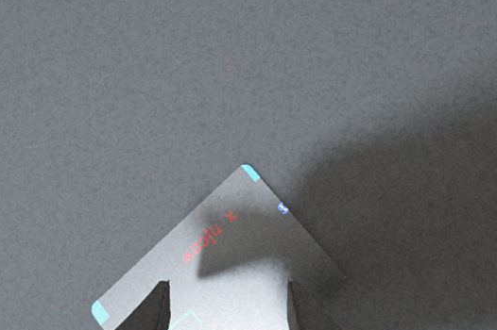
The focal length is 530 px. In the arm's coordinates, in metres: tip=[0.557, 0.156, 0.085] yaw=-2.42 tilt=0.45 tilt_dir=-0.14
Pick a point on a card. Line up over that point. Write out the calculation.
Card: pixel (228, 267)
Where the gripper would land: (239, 290)
Offset right in the picture ≈ -0.004 m
Offset up in the picture ≈ 0.008 m
Picture right, in the arm's axes = (cos(yaw), sin(yaw)) = (cos(-2.42), sin(-2.42)) = (-0.751, -0.661)
Picture up, in the arm's axes = (-sin(yaw), cos(yaw)) = (0.661, -0.751)
Move = offset right * picture right + offset up * picture up = -0.004 * (-0.751, -0.661) + 0.008 * (0.661, -0.751) = (0.008, -0.003) m
Target = tip + move = (0.557, 0.156) + (0.008, -0.003) = (0.565, 0.153) m
Length of the move = sqrt(0.008^2 + (-0.003)^2) = 0.009 m
Lined up before moving (within 0.02 m)? 0.009 < 0.02, so yes
